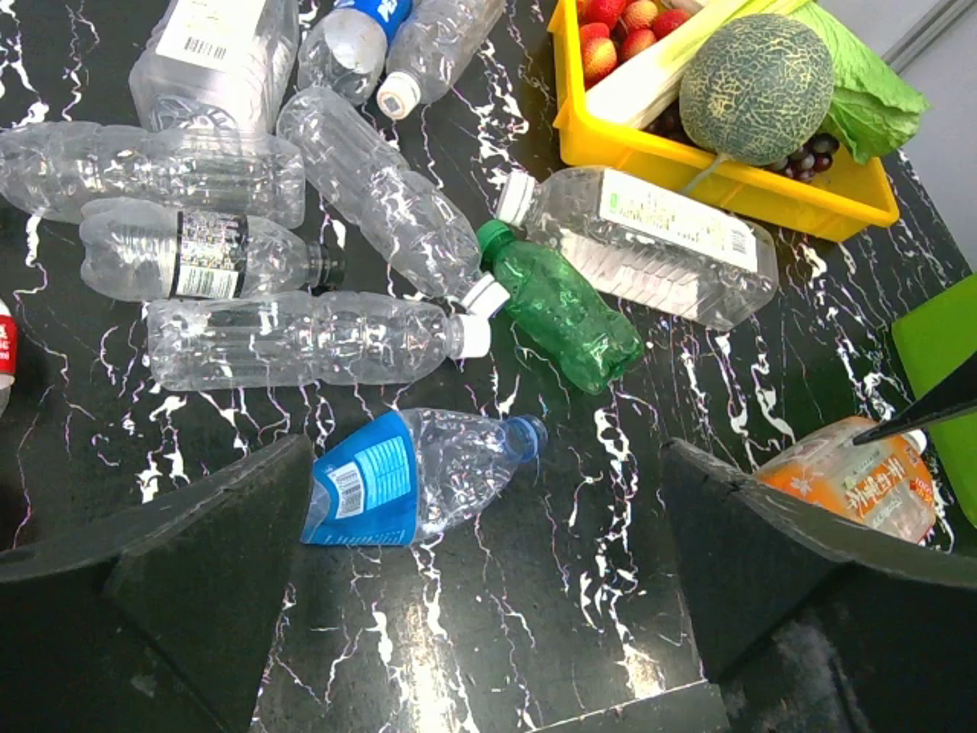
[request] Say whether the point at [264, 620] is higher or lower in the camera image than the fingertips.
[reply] The point at [264, 620] is lower in the camera image.
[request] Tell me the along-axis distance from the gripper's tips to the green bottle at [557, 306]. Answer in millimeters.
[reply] 238 mm along the approach axis.
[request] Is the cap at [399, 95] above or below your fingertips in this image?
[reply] The cap at [399, 95] appears above the fingertips in the image.
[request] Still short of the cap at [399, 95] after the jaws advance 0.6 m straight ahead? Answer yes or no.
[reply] No
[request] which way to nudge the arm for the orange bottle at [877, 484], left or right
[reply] I'd say right.
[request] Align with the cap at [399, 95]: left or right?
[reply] Going by the photo, left.
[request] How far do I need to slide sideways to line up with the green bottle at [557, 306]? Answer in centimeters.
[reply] 5.0 cm right or so.
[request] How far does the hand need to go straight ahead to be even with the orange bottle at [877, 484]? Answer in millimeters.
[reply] 134 mm from the fingertips.
